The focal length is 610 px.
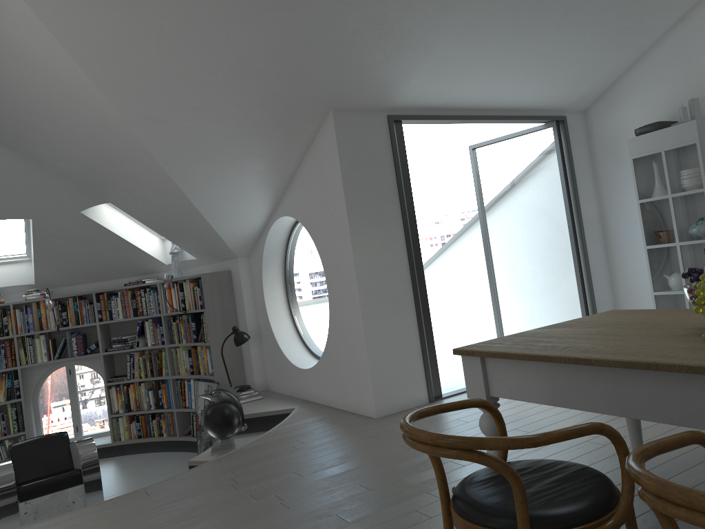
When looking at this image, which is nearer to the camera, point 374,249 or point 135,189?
point 374,249

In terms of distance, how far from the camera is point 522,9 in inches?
178

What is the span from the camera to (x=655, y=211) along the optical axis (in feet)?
79.9

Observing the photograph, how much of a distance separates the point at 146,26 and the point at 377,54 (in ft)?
5.43

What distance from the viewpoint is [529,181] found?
26661mm

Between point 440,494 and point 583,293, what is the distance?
186 inches

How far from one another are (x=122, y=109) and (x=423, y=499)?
305 cm

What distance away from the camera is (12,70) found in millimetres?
4040

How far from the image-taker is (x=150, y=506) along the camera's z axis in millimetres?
3482

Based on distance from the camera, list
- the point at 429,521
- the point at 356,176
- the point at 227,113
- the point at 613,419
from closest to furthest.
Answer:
the point at 429,521 → the point at 613,419 → the point at 227,113 → the point at 356,176

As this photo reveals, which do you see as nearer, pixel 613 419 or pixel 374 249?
pixel 613 419

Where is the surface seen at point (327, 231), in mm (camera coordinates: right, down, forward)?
(-210, -121, 5111)

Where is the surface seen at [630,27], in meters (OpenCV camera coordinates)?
(2.40, -1.88, 5.25)

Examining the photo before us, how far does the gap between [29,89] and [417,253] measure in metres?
3.15

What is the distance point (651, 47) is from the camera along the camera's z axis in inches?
223

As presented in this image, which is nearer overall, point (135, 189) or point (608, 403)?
point (608, 403)

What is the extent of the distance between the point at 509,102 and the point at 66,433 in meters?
5.29

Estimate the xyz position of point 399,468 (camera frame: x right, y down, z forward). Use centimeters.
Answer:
(27, 128, 352)

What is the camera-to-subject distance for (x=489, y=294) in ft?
26.5

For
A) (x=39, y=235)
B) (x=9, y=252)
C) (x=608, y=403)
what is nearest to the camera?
(x=608, y=403)

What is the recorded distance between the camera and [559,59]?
17.4 feet

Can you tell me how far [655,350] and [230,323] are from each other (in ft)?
18.0

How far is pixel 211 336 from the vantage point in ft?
22.0
